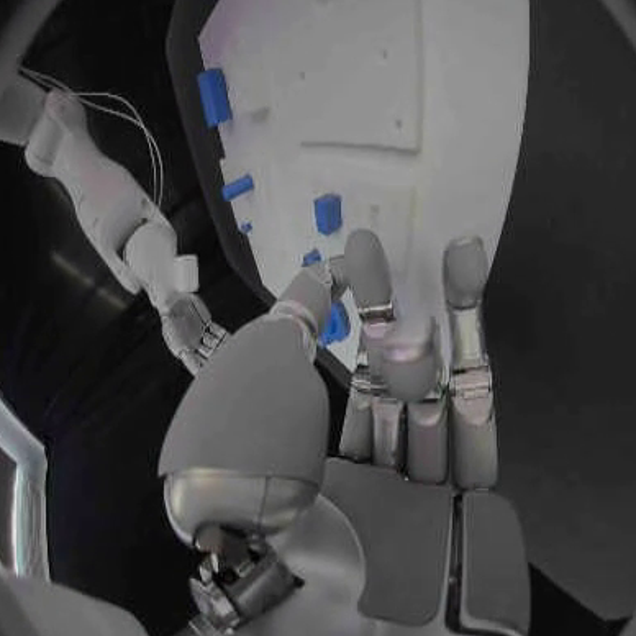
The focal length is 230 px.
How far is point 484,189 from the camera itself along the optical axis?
83mm

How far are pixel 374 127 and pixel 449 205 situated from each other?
56 millimetres

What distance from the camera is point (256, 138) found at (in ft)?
0.710

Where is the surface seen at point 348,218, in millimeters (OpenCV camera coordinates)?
(22, -60, 159)

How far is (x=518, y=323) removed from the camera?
3.82 inches

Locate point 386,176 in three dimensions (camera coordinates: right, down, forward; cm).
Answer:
(4.1, -7.1, 12.2)

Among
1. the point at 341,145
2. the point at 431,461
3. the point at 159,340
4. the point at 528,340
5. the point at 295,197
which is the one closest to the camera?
the point at 431,461

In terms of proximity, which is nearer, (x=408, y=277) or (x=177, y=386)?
(x=408, y=277)

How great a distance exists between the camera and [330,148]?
148mm

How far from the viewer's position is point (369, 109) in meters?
0.102

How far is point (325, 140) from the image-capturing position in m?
0.138

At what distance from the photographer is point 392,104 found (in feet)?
0.300

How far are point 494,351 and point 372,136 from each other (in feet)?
0.448

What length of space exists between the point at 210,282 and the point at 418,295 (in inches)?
56.10

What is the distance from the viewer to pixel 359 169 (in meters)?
0.135

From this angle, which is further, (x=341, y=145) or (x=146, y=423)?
(x=146, y=423)

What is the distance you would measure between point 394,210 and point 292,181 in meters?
0.116

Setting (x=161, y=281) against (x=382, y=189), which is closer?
(x=382, y=189)

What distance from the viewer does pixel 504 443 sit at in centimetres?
13.6

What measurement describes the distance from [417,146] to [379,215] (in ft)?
0.144

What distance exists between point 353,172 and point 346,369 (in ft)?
0.811

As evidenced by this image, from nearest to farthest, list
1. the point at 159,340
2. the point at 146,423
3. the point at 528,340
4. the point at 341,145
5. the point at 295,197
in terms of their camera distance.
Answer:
the point at 528,340 < the point at 341,145 < the point at 295,197 < the point at 146,423 < the point at 159,340

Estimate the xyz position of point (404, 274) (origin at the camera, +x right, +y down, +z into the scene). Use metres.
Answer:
(0.061, -0.025, 0.148)
